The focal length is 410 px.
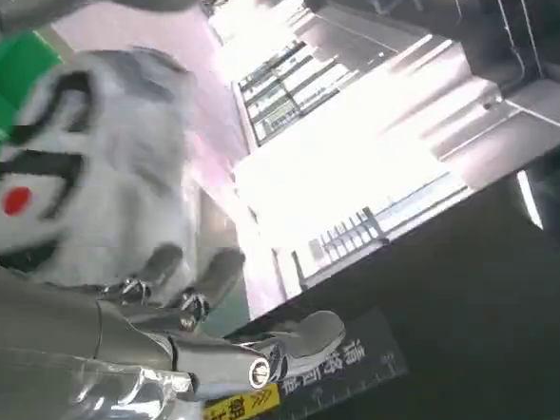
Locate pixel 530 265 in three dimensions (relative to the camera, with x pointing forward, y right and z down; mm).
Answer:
(233, 132, 30)

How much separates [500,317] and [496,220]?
0.226 feet

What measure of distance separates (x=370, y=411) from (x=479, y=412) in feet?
0.173

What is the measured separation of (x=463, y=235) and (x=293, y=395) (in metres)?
0.147

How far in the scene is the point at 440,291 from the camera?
0.249 metres

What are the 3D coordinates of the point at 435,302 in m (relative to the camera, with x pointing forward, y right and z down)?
(0.246, 0.088, 0.053)

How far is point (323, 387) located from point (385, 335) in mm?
48

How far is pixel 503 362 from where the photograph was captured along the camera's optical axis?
0.207m

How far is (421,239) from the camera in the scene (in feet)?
0.939

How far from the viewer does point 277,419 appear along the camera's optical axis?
0.251m

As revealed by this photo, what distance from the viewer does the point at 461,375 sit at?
212 mm

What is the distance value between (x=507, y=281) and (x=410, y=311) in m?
0.053

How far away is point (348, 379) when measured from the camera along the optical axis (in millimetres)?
242

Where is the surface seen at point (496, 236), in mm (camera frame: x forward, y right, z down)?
(258, 127, 16)

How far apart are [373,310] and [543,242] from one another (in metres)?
0.099

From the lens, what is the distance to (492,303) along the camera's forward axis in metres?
0.229

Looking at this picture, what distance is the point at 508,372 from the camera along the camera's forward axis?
0.666 ft

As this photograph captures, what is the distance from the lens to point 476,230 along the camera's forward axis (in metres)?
0.268
